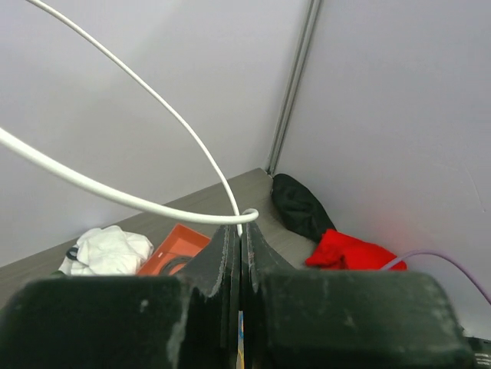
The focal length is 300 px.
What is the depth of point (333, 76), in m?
0.825
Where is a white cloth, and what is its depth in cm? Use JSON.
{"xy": [110, 251], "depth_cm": 70.4}
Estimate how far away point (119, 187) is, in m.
0.783
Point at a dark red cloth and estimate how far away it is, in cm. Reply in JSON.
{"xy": [338, 251], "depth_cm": 79.1}
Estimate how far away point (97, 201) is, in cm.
76.7
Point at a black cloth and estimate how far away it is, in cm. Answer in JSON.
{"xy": [304, 217], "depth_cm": 89.6}
